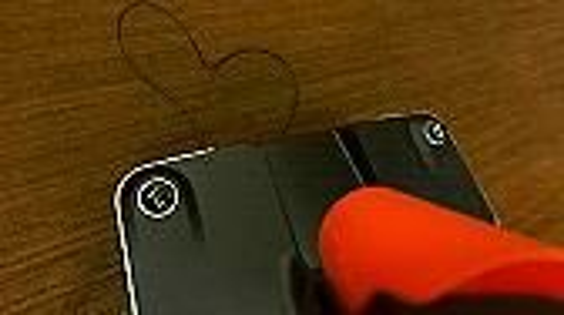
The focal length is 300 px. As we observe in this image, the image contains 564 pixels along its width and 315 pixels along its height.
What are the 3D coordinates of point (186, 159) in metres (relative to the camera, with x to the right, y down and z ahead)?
(-0.147, 0.002, 0.468)

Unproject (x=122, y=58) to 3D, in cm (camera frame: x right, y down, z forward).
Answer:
(-41.2, -25.6, 78.6)

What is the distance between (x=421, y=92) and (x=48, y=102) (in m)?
0.897

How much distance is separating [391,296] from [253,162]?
0.429 m

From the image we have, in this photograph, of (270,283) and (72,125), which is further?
(72,125)

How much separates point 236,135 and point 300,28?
1.507 feet

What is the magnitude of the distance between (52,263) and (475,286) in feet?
2.486

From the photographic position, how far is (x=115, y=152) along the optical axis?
0.716 meters

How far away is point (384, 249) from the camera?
117mm

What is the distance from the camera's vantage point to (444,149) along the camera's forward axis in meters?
0.636

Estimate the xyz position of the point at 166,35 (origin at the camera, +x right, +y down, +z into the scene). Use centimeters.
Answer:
(-31.3, -33.2, 82.4)

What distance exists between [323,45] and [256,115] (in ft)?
1.122

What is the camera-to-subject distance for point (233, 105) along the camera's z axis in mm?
830

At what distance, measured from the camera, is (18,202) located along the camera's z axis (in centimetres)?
63.9

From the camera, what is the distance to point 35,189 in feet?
2.145

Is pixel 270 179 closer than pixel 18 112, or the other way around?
pixel 270 179

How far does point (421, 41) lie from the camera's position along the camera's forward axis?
0.977 m

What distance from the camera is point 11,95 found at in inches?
27.37

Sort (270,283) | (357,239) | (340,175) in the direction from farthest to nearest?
(340,175) → (270,283) → (357,239)

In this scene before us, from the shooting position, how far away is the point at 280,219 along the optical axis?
1.554 ft

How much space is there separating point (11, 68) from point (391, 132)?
87.2 centimetres

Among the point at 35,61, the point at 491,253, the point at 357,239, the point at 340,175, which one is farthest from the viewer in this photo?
the point at 35,61

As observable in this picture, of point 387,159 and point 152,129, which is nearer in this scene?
point 387,159
